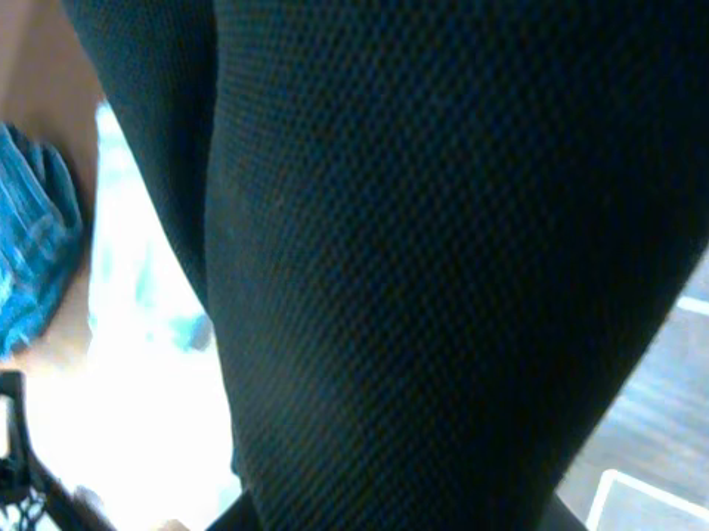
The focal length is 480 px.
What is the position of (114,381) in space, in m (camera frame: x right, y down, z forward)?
(-0.253, 0.123, 0.517)

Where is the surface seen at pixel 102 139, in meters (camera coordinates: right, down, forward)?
(-0.254, -0.128, 0.494)

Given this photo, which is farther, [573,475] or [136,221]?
[136,221]

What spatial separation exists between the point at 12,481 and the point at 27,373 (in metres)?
0.341

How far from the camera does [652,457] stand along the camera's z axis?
25.8 cm

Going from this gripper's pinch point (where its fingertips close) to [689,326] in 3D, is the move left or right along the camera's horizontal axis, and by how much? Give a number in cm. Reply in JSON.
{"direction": "right", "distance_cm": 18.2}

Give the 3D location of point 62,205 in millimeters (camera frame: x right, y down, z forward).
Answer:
(-345, -71, 580)

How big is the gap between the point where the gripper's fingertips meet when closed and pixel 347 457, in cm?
3.5

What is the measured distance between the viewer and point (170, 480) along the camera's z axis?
0.453m

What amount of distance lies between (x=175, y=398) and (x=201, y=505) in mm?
99

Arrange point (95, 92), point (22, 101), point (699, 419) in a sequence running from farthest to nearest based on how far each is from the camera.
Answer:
point (22, 101)
point (95, 92)
point (699, 419)

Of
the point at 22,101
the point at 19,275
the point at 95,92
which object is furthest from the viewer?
the point at 22,101

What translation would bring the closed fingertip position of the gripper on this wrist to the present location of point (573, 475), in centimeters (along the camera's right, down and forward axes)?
(12.6, 9.1, 18.3)

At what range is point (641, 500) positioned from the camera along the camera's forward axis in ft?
0.845

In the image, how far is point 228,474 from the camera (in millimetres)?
418

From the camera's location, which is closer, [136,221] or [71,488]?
[136,221]

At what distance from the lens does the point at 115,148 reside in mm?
484

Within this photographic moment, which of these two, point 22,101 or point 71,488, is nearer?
point 71,488

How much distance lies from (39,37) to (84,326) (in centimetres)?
47.3

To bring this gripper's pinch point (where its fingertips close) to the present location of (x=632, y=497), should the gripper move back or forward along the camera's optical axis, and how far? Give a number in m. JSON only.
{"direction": "forward", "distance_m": 0.165}

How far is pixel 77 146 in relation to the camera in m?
0.625

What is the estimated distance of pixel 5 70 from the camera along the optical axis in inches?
30.41

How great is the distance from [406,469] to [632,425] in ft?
0.866

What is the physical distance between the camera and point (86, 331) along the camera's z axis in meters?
0.559

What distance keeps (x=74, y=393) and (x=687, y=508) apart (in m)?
0.581

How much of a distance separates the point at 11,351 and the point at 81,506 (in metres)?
0.244

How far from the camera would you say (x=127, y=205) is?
1.589 ft
